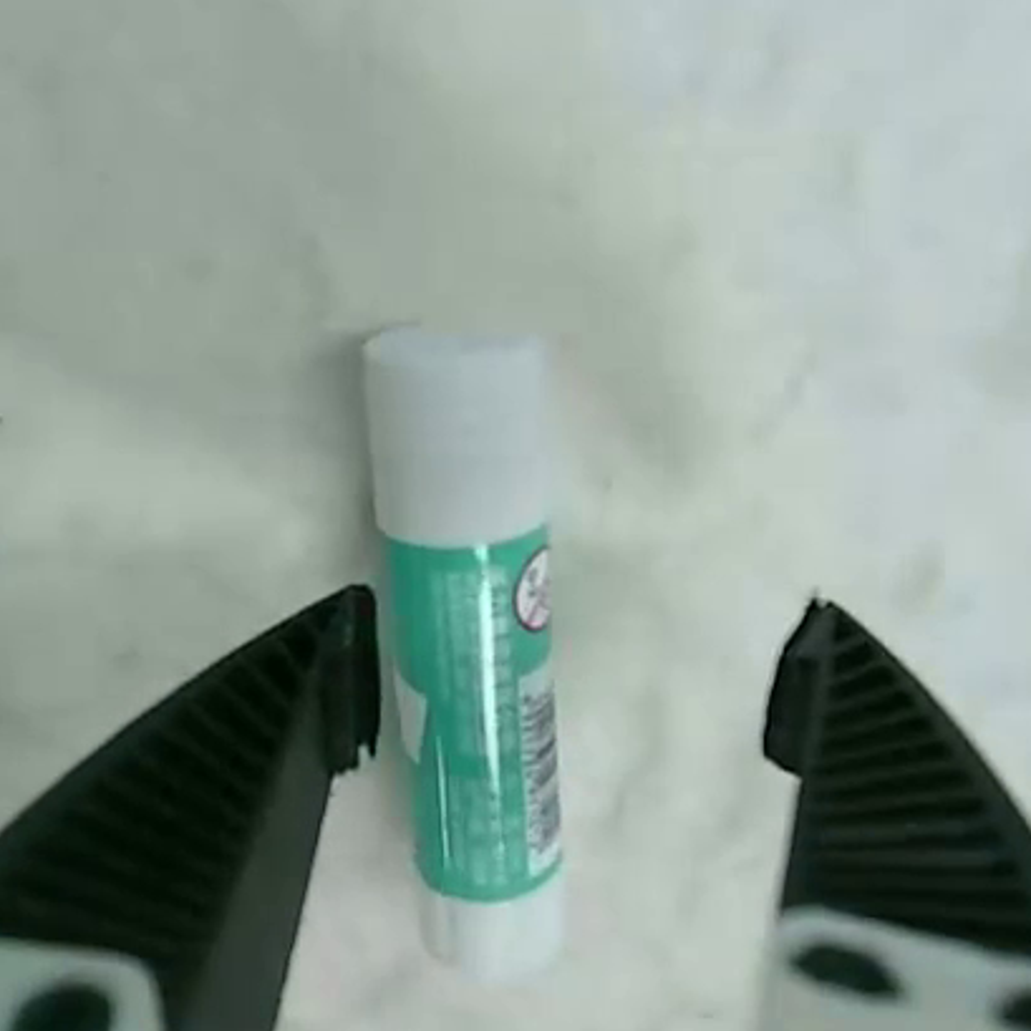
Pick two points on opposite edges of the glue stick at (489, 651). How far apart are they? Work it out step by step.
True size ≈ 1.9 cm
Opposite edges: (394, 657), (547, 648)
Size in pixels = √((547 - 394)² + (657 - 648)²) = 153 px
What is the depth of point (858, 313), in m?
0.137
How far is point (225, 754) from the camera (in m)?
0.105
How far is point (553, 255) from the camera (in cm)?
13.6
